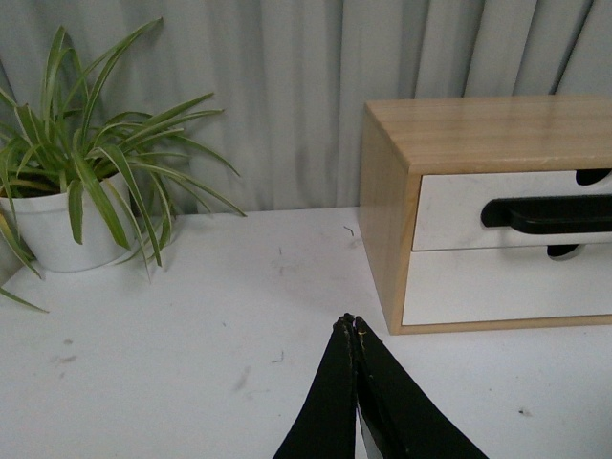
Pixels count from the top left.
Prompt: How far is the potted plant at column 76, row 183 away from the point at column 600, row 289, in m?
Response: 0.60 meters

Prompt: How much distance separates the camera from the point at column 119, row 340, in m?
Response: 0.44 meters

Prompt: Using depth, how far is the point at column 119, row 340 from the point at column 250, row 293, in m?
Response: 0.16 meters

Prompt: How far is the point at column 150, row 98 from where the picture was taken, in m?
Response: 0.58 meters

